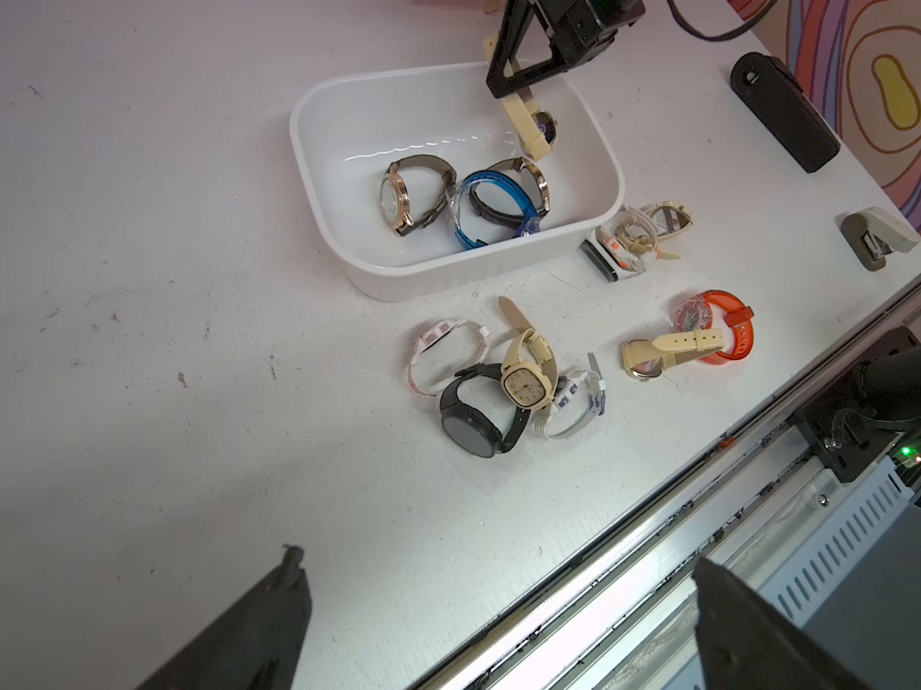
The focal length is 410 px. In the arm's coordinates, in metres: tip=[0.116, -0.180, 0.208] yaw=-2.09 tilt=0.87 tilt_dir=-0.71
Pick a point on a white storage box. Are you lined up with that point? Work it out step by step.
White storage box: pixel (370, 119)
Spot straight below the gripper: (428, 549)
Gap right in the image ≈ -0.070 m
Gap up in the image ≈ 0.309 m
Image right, in the arm's axes = (cos(yaw), sin(yaw)) = (cos(-2.09), sin(-2.09)) = (-0.496, -0.868)
Image up, in the arm's axes = (-sin(yaw), cos(yaw)) = (0.868, -0.496)
Move = gap right × image right + gap up × image up = -0.070 × (-0.496, -0.868) + 0.309 × (0.868, -0.496) = (0.303, -0.093) m
Goal = tip + move = (0.116, -0.180) + (0.303, -0.093) = (0.419, -0.273) m
Length of the move = √(0.303² + (-0.093)²) = 0.317 m
Lined up (within 0.02 m)? 0.317 ≥ 0.02, so no
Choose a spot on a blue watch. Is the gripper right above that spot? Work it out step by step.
Blue watch: pixel (495, 178)
Spot straight below the gripper: (428, 549)
Gap right in the image ≈ 0.038 m
Gap up in the image ≈ 0.280 m
Image right, in the arm's axes = (cos(yaw), sin(yaw)) = (cos(-2.09), sin(-2.09)) = (-0.496, -0.868)
Image up, in the arm's axes = (-sin(yaw), cos(yaw)) = (0.868, -0.496)
Move = gap right × image right + gap up × image up = 0.038 × (-0.496, -0.868) + 0.280 × (0.868, -0.496) = (0.224, -0.172) m
Goal = tip + move = (0.116, -0.180) + (0.224, -0.172) = (0.340, -0.352) m
Length of the move = √(0.224² + (-0.172)²) = 0.282 m
Lined up (within 0.02 m)? 0.282 ≥ 0.02, so no
